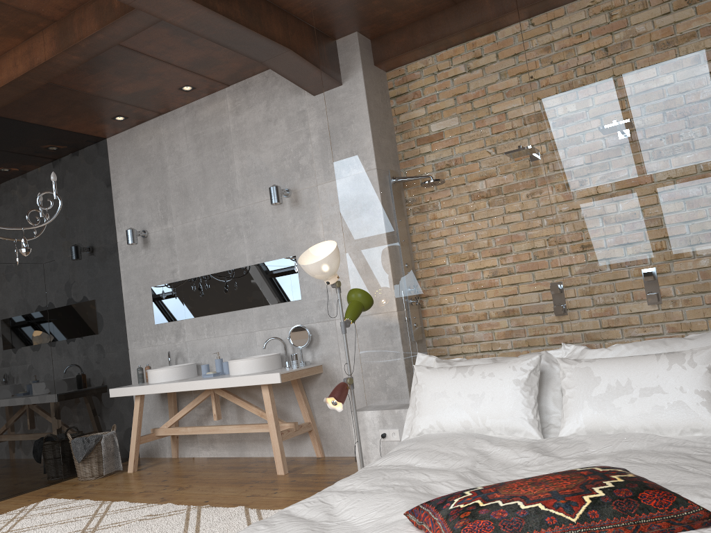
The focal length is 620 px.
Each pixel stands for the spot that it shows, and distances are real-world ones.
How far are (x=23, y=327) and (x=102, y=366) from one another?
0.87 metres

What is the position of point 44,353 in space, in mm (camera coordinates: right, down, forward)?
(-2837, 794, 5609)

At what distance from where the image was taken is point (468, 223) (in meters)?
3.77

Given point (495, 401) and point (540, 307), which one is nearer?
point (495, 401)

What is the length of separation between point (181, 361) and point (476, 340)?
3320 millimetres

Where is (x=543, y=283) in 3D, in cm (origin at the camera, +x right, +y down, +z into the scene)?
(108, 10, 353)

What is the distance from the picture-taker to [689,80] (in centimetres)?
315

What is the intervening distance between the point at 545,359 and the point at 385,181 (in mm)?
1552

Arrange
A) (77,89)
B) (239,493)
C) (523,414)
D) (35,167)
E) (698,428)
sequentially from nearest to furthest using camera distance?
(698,428) < (523,414) < (239,493) < (77,89) < (35,167)

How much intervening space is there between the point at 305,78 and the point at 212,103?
1313mm

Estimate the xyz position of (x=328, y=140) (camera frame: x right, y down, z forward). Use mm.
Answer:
(-221, -1040, 5081)

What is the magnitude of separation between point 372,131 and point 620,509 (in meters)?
3.01

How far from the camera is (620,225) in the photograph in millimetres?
3320

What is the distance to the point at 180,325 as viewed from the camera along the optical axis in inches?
235

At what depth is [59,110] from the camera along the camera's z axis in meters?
5.66

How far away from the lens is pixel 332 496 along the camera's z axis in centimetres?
241

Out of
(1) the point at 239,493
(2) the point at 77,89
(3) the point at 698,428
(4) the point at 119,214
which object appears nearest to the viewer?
(3) the point at 698,428

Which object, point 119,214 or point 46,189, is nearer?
point 46,189

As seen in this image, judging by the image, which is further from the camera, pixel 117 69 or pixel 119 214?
pixel 119 214

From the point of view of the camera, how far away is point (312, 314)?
5156 millimetres

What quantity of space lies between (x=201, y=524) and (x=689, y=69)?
3.66 meters

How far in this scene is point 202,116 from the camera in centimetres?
584

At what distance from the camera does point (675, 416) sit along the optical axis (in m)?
2.60
